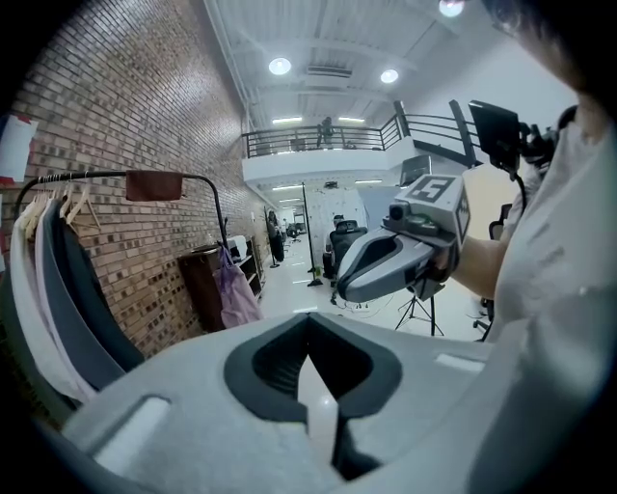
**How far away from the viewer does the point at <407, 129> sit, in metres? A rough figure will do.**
~2.80 metres

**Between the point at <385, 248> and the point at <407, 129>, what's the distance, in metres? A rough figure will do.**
~4.75 metres

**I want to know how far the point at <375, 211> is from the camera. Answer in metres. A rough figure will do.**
~3.26 metres

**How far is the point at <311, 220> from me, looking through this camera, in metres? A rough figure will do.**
~3.18 metres

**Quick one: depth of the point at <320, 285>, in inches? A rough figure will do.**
~105 inches

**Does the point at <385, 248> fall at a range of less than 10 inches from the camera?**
yep

